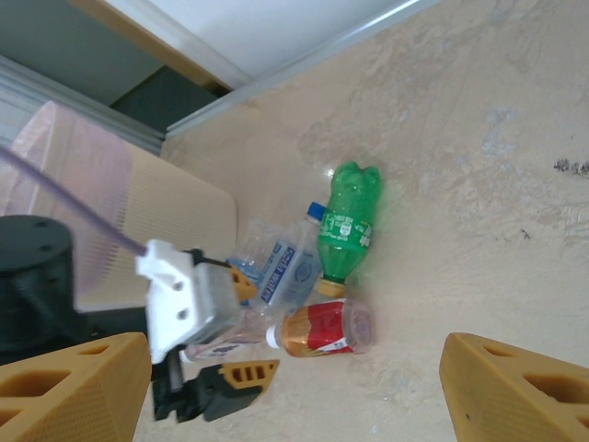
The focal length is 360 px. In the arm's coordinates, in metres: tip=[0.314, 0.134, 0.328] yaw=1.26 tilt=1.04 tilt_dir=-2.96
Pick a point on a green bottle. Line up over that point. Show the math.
Green bottle: pixel (348, 220)
Going straight down, the gripper lands at: (521, 362)
Error right in the picture ≈ -0.131 m
Error up in the picture ≈ 0.151 m
Picture right, in the arm's axes = (cos(yaw), sin(yaw)) = (cos(1.26), sin(1.26)) = (0.306, 0.952)
Picture up, in the arm's axes = (-sin(yaw), cos(yaw)) = (-0.952, 0.306)
Move = error right × picture right + error up × picture up = -0.131 × (0.306, 0.952) + 0.151 × (-0.952, 0.306) = (-0.184, -0.079) m
Target = tip + move = (0.314, 0.134) + (-0.184, -0.079) = (0.130, 0.055) m
Length of the move = √((-0.184)² + (-0.079)²) = 0.200 m
Already lined up (within 0.02 m)? 0.200 ≥ 0.02, so no
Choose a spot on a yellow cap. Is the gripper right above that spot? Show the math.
Yellow cap: pixel (329, 289)
Going straight down, the gripper lands at: (521, 362)
Error right in the picture ≈ -0.171 m
Error up in the picture ≈ 0.080 m
Picture right, in the arm's axes = (cos(yaw), sin(yaw)) = (cos(1.26), sin(1.26)) = (0.306, 0.952)
Picture up, in the arm's axes = (-sin(yaw), cos(yaw)) = (-0.952, 0.306)
Move = error right × picture right + error up × picture up = -0.171 × (0.306, 0.952) + 0.080 × (-0.952, 0.306) = (-0.128, -0.138) m
Target = tip + move = (0.314, 0.134) + (-0.128, -0.138) = (0.186, -0.004) m
Length of the move = √((-0.128)² + (-0.138)²) = 0.188 m
Lined up (within 0.02 m)? 0.188 ≥ 0.02, so no
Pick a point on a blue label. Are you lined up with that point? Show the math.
Blue label: pixel (281, 267)
Going straight down, the gripper lands at: (521, 362)
Error right in the picture ≈ -0.232 m
Error up in the picture ≈ 0.114 m
Picture right, in the arm's axes = (cos(yaw), sin(yaw)) = (cos(1.26), sin(1.26)) = (0.306, 0.952)
Picture up, in the arm's axes = (-sin(yaw), cos(yaw)) = (-0.952, 0.306)
Move = error right × picture right + error up × picture up = -0.232 × (0.306, 0.952) + 0.114 × (-0.952, 0.306) = (-0.180, -0.186) m
Target = tip + move = (0.314, 0.134) + (-0.180, -0.186) = (0.134, -0.052) m
Length of the move = √((-0.180)² + (-0.186)²) = 0.259 m
Lined up (within 0.02 m)? 0.259 ≥ 0.02, so no
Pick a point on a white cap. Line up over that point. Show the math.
White cap: pixel (271, 333)
Going straight down, the gripper lands at: (521, 362)
Error right in the picture ≈ -0.262 m
Error up in the picture ≈ 0.037 m
Picture right, in the arm's axes = (cos(yaw), sin(yaw)) = (cos(1.26), sin(1.26)) = (0.306, 0.952)
Picture up, in the arm's axes = (-sin(yaw), cos(yaw)) = (-0.952, 0.306)
Move = error right × picture right + error up × picture up = -0.262 × (0.306, 0.952) + 0.037 × (-0.952, 0.306) = (-0.115, -0.238) m
Target = tip + move = (0.314, 0.134) + (-0.115, -0.238) = (0.199, -0.104) m
Length of the move = √((-0.115)² + (-0.238)²) = 0.264 m
Already lined up (within 0.02 m)? 0.264 ≥ 0.02, so no
